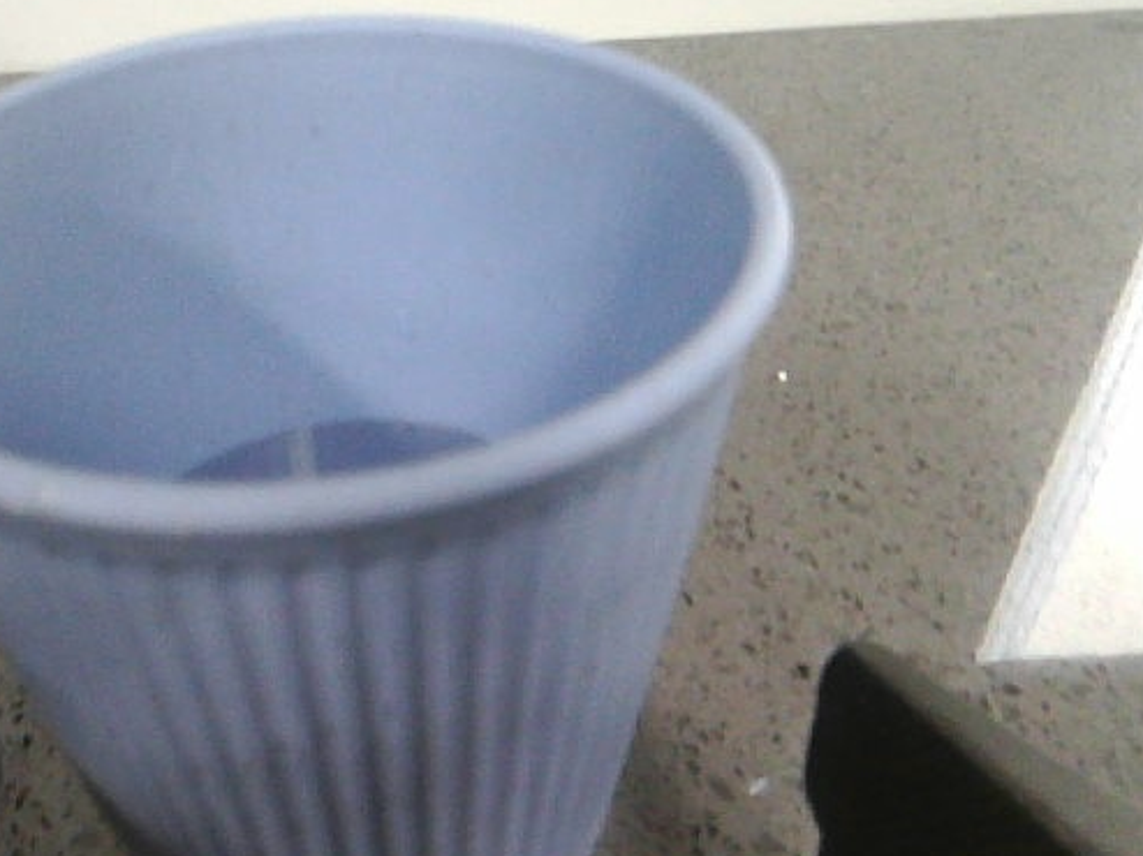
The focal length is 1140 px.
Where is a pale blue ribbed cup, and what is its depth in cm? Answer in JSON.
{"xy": [290, 362], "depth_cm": 15.1}
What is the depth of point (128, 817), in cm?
10.9
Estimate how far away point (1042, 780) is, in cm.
8.1
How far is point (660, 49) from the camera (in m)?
0.387
